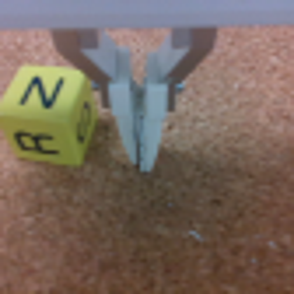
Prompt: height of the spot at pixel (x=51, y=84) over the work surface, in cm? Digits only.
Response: 3.3

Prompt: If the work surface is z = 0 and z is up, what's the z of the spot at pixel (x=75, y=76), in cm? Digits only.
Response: 3.3

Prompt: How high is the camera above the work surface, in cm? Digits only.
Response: 15.2

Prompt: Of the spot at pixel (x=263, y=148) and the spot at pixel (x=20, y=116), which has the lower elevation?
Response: spot at pixel (x=263, y=148)

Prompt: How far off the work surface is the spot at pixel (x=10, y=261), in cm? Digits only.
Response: 0.0

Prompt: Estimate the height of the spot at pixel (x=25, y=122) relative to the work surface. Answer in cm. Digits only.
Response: 2.9

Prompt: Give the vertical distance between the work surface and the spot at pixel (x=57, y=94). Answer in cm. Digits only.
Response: 3.3

